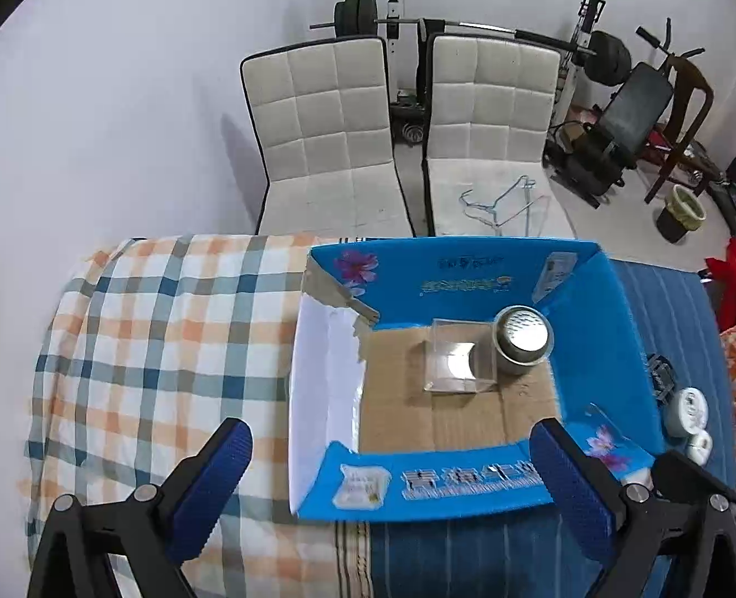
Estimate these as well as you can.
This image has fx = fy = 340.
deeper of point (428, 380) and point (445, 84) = Point (445, 84)
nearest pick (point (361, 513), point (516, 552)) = Point (361, 513)
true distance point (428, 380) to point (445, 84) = 805 mm
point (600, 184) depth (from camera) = 1317 mm
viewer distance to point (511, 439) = 322 mm
